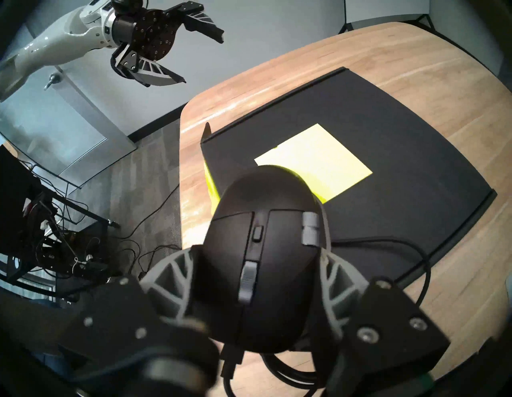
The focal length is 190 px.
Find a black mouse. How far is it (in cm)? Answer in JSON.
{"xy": [265, 236], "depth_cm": 9.2}
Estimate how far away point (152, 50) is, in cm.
25.9
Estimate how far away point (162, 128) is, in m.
1.937
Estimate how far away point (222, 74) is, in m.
1.737
